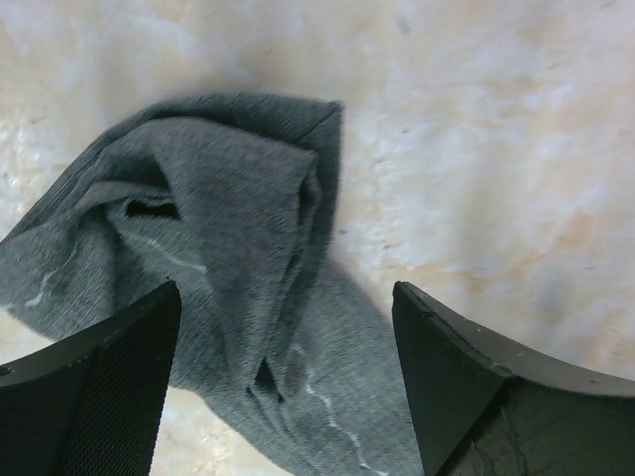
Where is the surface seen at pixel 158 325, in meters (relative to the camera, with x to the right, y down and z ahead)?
(-0.046, 0.025, 0.119)

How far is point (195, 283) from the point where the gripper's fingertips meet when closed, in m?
0.04

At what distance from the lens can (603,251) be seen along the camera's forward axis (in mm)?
217

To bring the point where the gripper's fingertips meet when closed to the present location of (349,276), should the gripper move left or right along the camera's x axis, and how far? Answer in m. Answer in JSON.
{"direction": "right", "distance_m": 0.025}

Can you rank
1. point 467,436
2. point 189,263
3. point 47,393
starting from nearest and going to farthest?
point 47,393 < point 467,436 < point 189,263

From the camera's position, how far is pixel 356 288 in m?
0.20

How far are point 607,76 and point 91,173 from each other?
0.699 feet

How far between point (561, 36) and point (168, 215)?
0.563 ft

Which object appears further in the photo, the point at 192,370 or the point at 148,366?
the point at 192,370

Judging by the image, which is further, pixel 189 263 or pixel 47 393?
pixel 189 263

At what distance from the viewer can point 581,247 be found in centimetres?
21.4

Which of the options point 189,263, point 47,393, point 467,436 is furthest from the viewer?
point 189,263

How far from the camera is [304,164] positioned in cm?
15.7

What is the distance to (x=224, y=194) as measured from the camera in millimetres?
153

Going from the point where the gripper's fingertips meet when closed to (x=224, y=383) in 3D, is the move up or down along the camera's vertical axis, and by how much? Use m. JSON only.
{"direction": "down", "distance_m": 0.043}

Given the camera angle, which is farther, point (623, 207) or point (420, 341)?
point (623, 207)

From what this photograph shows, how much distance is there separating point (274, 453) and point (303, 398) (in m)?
0.03

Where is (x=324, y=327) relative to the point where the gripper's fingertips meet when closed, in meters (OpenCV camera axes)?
(0.014, 0.021, 0.043)

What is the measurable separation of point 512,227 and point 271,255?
11.6 centimetres

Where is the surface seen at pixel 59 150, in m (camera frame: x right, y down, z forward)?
(-0.100, -0.034, 0.157)

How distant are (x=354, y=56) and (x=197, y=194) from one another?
8.0 centimetres

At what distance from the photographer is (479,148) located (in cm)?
18.7

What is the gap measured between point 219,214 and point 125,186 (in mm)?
37

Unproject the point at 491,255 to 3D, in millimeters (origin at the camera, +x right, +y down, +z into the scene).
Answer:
(81, 8, 207)

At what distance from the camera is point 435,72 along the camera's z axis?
173 mm

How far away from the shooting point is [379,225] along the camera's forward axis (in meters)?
0.19

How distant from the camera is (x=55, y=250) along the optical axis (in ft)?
0.50
